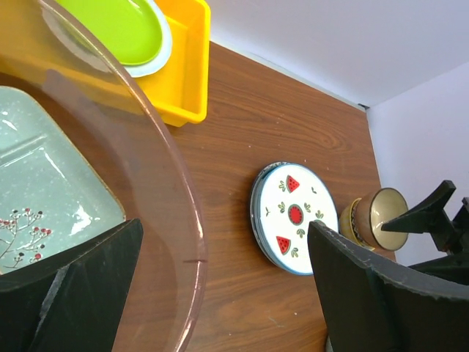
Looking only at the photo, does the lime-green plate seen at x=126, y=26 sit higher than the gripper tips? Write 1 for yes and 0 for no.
1.
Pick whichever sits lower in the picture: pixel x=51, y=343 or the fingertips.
Pixel x=51, y=343.
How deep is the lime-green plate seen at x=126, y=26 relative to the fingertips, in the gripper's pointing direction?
About 38.1 centimeters.
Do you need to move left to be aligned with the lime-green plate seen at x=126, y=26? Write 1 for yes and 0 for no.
1
